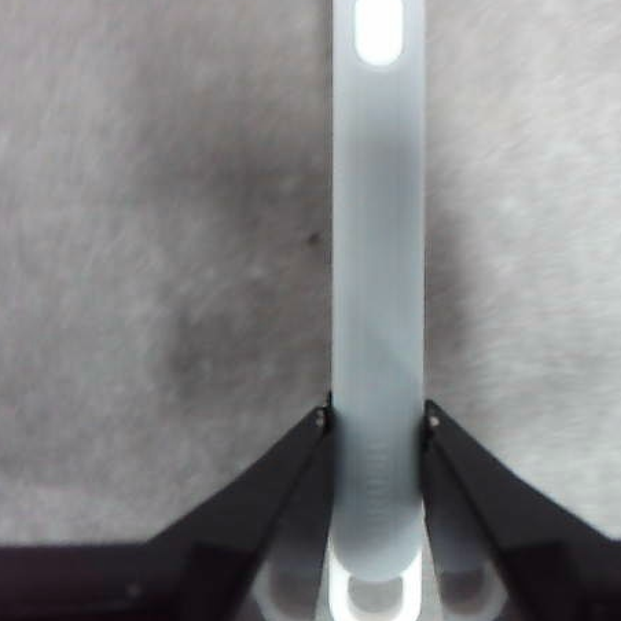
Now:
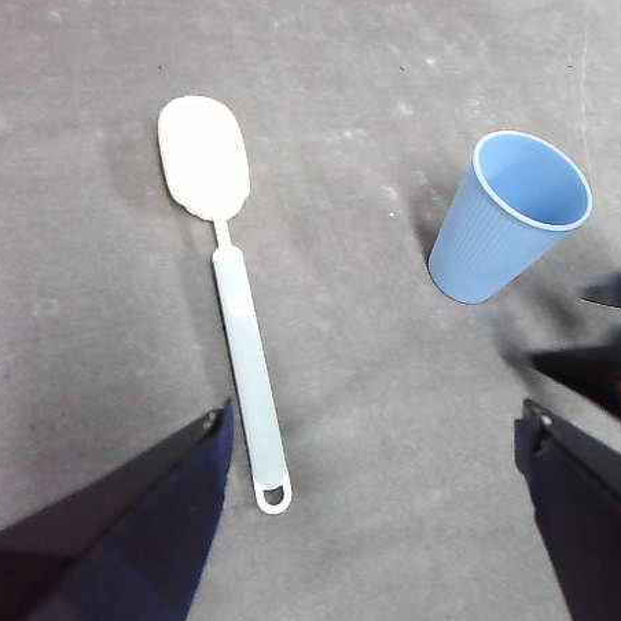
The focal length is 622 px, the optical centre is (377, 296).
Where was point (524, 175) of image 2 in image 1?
out of view
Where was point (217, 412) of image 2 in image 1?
on the gripper
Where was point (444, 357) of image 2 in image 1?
out of view
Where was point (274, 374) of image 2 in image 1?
hidden
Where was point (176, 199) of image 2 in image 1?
out of view
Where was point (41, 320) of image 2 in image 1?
out of view
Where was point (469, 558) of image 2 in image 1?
out of view
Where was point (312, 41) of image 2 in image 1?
out of view
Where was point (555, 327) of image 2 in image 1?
out of view
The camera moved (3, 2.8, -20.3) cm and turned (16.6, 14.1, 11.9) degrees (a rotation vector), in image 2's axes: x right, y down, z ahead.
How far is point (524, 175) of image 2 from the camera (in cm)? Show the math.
In image 1: out of view, so can't triangulate
Depth by eye ≈ 43.2 cm
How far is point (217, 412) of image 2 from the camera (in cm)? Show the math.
In image 1: it moves with the camera, so can't triangulate
Depth by eye ≈ 12.6 cm
